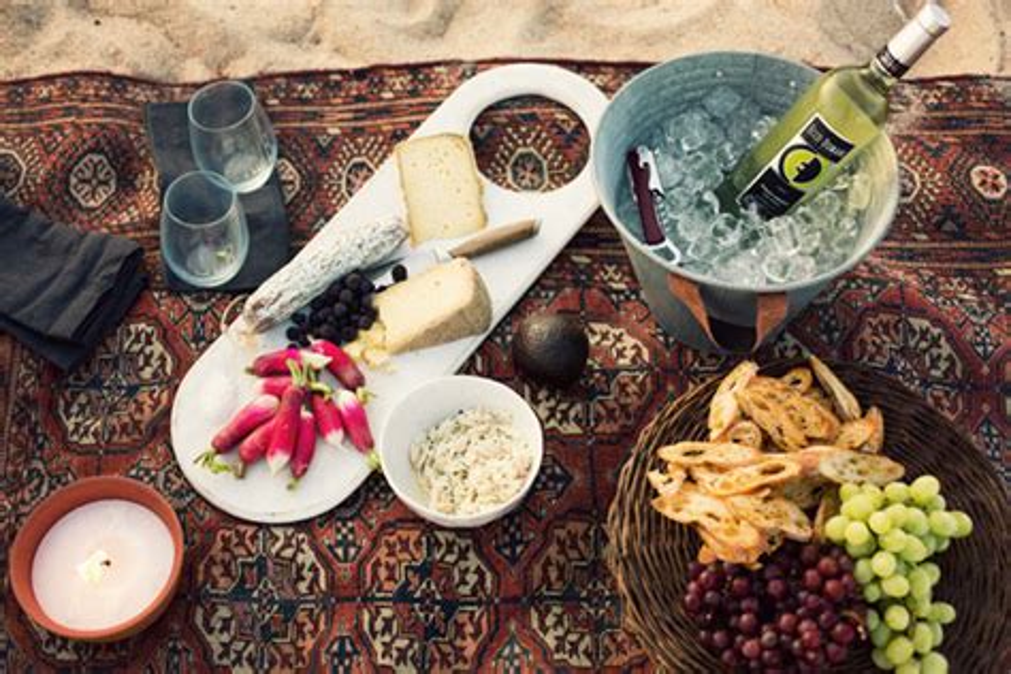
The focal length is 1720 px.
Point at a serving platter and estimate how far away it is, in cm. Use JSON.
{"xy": [410, 367], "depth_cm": 162.3}
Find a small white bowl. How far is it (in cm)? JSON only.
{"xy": [434, 414], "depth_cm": 156.8}
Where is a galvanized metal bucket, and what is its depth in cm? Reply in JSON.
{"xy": [700, 293], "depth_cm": 147.8}
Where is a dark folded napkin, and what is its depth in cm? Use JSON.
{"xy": [252, 203], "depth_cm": 171.1}
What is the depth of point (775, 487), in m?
1.396
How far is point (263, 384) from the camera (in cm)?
159.7
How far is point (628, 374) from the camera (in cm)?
164.4
